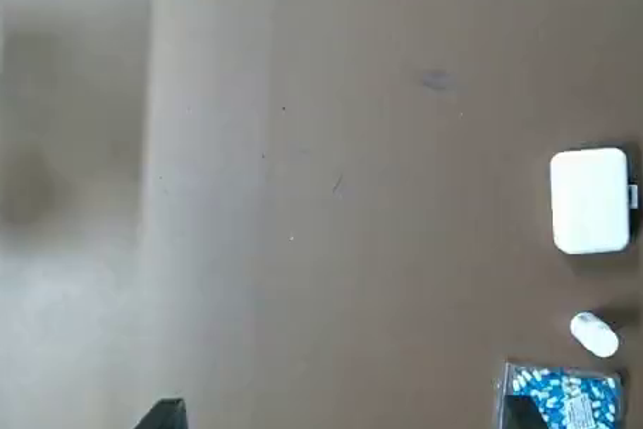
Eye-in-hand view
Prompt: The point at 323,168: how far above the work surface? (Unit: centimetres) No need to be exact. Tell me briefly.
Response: Its height is 0 cm.

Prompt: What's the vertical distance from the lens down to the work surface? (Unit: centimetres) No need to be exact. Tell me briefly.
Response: The camera is at 60 cm.

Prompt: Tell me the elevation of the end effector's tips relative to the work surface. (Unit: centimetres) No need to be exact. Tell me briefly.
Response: The drop is 45 cm.

